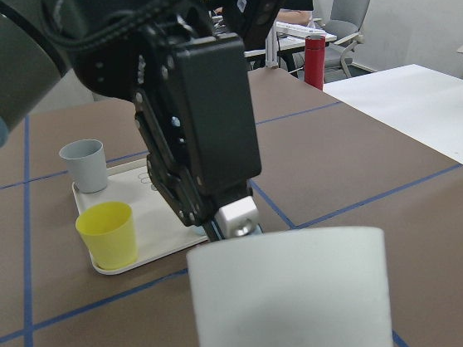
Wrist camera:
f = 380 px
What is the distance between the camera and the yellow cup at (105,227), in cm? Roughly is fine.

Approximately 57 cm.

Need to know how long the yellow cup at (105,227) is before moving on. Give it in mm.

Somewhere around 97 mm.

